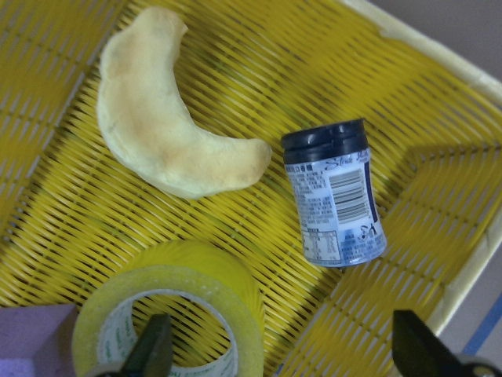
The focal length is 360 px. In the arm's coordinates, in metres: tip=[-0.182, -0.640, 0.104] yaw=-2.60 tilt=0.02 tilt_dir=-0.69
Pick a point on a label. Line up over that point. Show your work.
Label: at (342, 232)
Going straight down, the gripper lands at: (272, 262)
Error right in the picture ≈ 0.036 m
Error up in the picture ≈ 0.031 m
Picture right, in the arm's axes = (cos(yaw), sin(yaw)) = (cos(-2.60), sin(-2.60)) = (-0.857, -0.516)
Picture up, in the arm's axes = (-sin(yaw), cos(yaw)) = (0.516, -0.857)
Move = error right * picture right + error up * picture up = 0.036 * (-0.857, -0.516) + 0.031 * (0.516, -0.857) = (-0.015, -0.045) m
New position = tip + move = (-0.182, -0.640) + (-0.015, -0.045) = (-0.197, -0.685) m
Length of the move = sqrt((-0.015)^2 + (-0.045)^2) = 0.047 m
Lined up before the move (within 0.02 m)? 0.047 >= 0.02, so no
